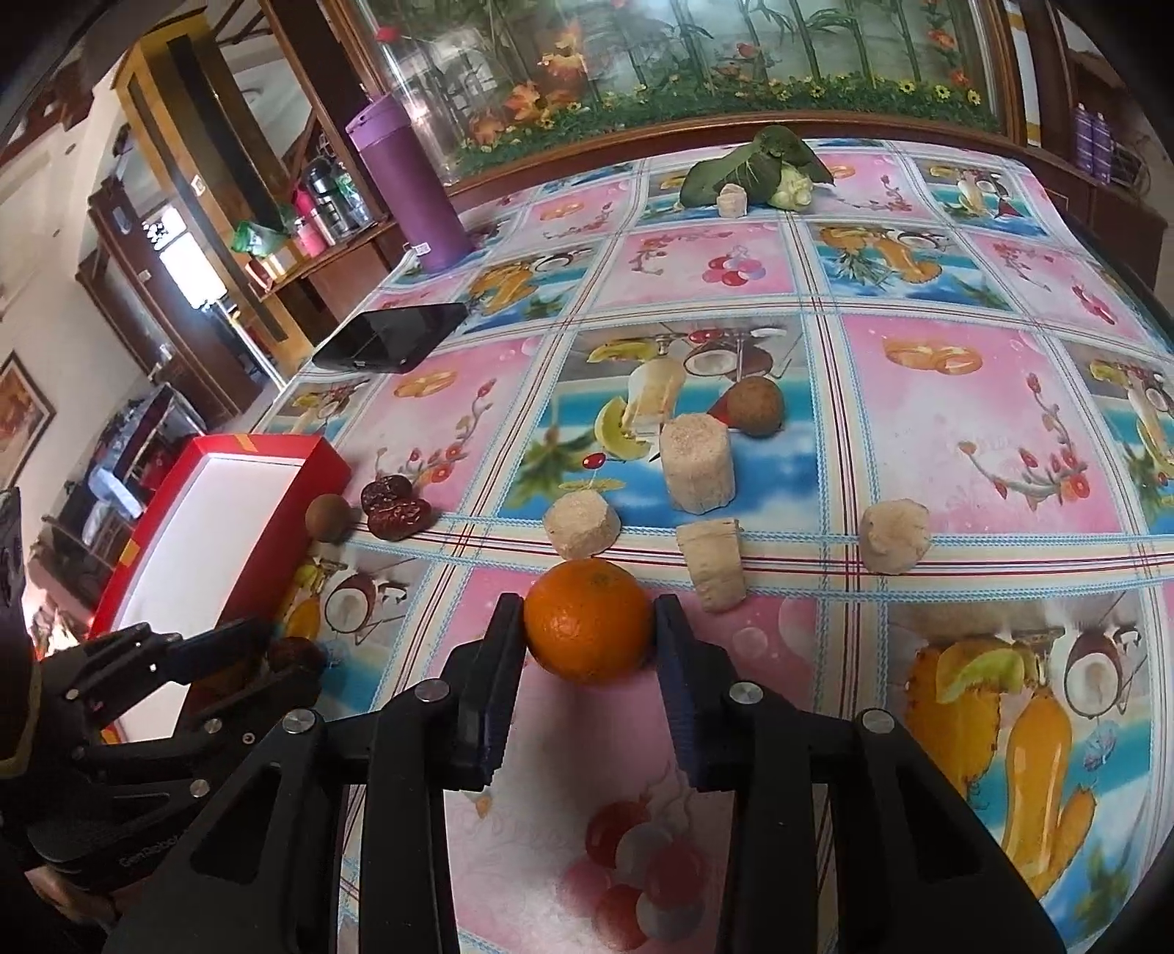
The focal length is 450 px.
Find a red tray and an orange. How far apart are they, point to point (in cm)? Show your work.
Red tray: pixel (221, 513), depth ≈ 26.2 cm
Orange: pixel (589, 621), depth ≈ 10.5 cm
Gap in the image plane ≈ 27.8 cm
Depth gap = 26.2 - 10.5 = 15.7 cm
Straight-line distance = √(gap in the image plane² + depth gap²) = √(27.8² + 15.7²) = 31.9 cm
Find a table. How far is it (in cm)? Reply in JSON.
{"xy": [954, 410], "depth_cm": 13.6}
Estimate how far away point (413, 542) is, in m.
0.188
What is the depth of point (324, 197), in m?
1.285
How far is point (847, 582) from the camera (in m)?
0.118
